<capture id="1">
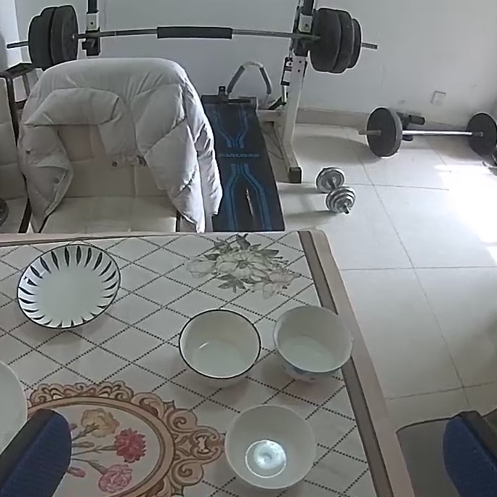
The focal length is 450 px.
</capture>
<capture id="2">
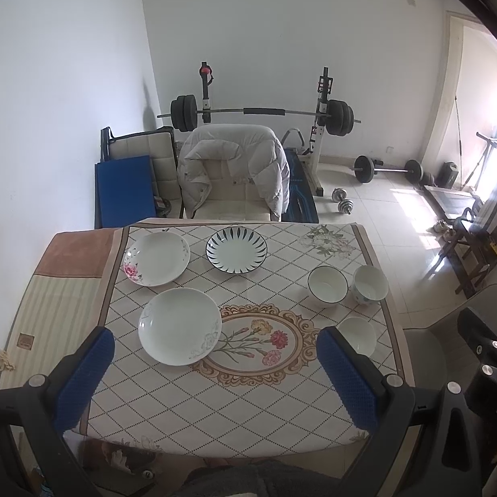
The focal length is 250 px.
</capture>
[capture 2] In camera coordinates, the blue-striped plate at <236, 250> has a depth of 29.2 inches.
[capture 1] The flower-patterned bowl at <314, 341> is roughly 4.9 inches across.
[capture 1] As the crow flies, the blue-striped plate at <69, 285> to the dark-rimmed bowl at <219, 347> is 11.3 inches.
